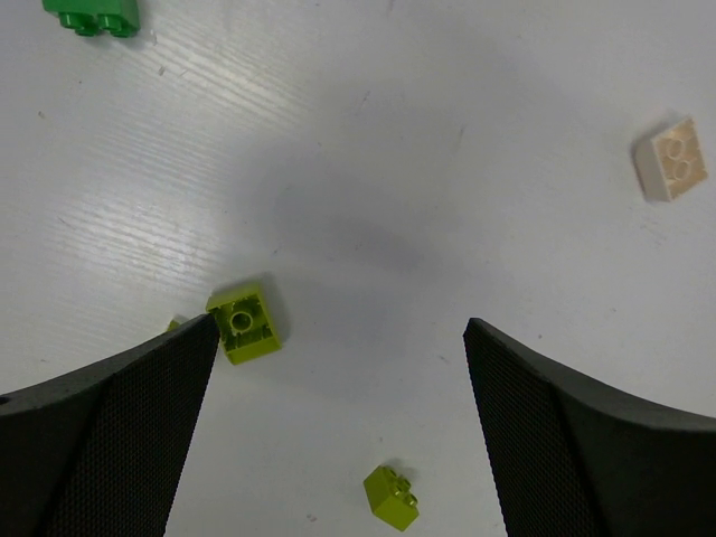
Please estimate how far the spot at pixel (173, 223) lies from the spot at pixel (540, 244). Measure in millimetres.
240 mm
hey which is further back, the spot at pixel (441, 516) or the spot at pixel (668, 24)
The spot at pixel (441, 516)
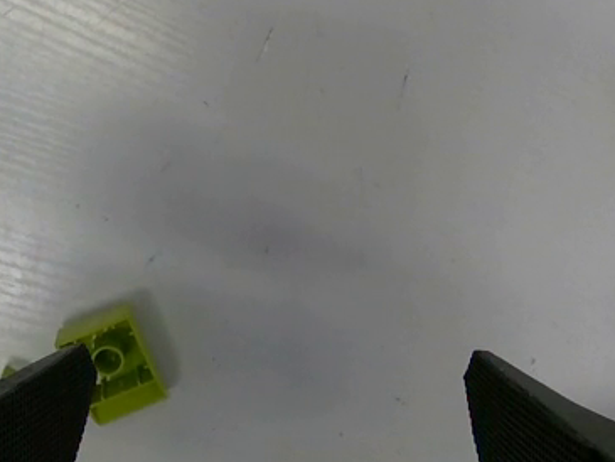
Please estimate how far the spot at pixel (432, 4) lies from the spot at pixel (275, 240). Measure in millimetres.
123 mm
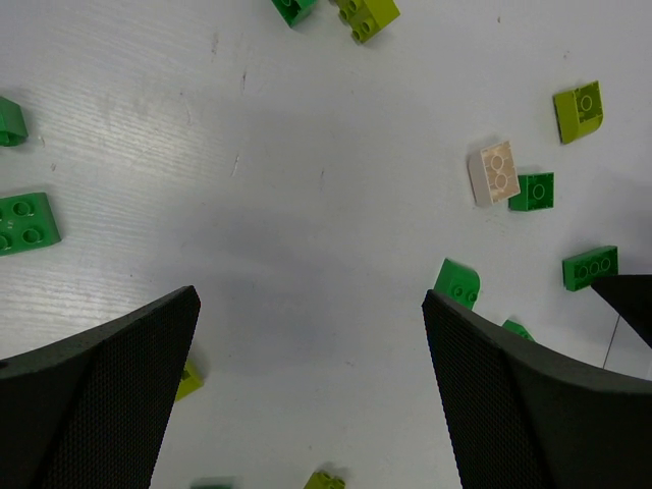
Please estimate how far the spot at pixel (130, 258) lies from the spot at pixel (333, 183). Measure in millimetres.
151 mm
